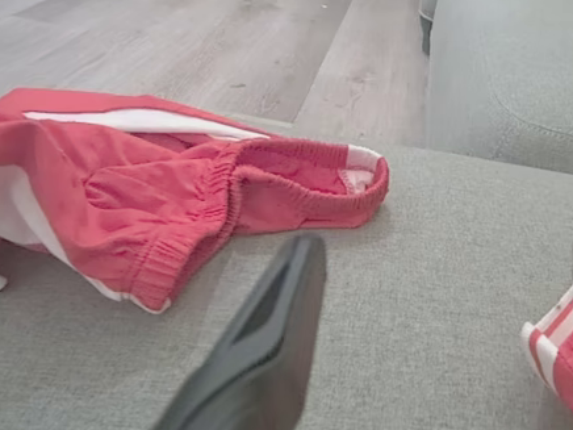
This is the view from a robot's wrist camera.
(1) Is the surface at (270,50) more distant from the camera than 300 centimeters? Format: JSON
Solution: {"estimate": false}
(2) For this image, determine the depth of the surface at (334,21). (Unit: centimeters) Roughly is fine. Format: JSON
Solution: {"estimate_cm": 202}
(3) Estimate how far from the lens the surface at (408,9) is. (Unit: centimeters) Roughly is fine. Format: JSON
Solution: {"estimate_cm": 227}
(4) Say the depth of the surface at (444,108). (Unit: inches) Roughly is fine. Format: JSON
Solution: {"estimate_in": 35}
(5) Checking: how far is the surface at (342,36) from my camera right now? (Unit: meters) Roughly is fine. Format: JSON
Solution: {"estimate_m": 1.91}
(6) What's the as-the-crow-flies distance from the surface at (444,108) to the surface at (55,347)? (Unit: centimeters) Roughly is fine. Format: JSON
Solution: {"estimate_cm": 71}
